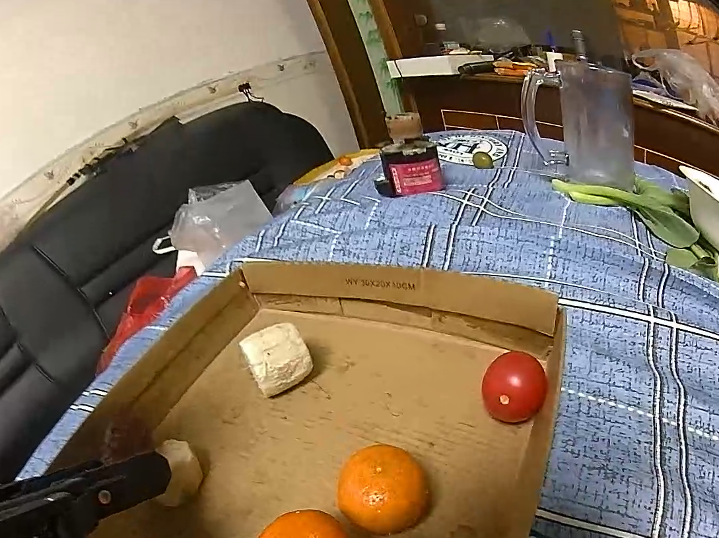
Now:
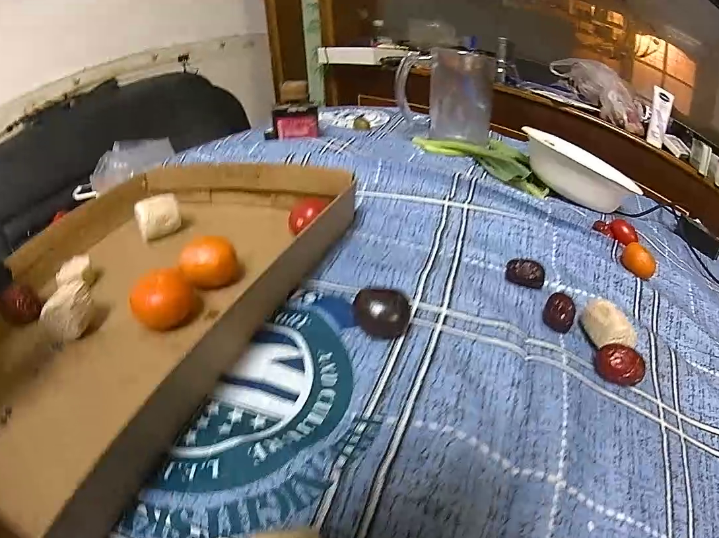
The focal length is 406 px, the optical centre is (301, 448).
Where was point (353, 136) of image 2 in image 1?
[482, 181]
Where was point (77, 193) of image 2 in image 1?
[157, 248]
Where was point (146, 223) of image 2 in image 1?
[264, 376]
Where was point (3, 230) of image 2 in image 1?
[83, 291]
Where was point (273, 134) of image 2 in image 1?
[388, 184]
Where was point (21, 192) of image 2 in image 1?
[96, 250]
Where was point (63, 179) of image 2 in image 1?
[139, 235]
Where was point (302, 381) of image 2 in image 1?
out of view
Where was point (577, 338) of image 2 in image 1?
out of view
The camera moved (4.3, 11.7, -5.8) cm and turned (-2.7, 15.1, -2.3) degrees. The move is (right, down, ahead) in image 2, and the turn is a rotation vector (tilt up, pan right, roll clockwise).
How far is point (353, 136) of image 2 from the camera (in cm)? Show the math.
Match in image 1: (482, 181)
Lens distortion: too large to triangulate
Estimated depth ~ 41.3 cm
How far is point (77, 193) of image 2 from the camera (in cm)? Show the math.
Match in image 1: (157, 248)
Lens distortion: too large to triangulate
Estimated depth ~ 78.3 cm
